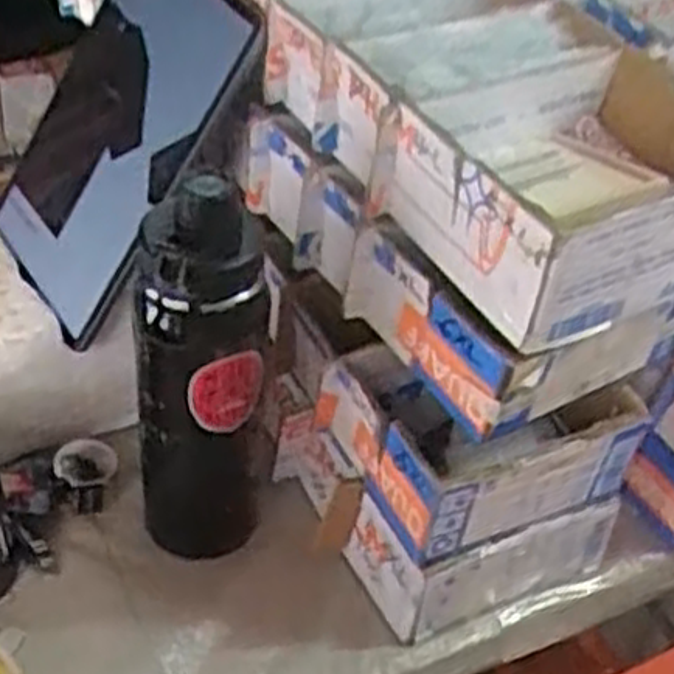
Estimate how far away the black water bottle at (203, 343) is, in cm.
66.7
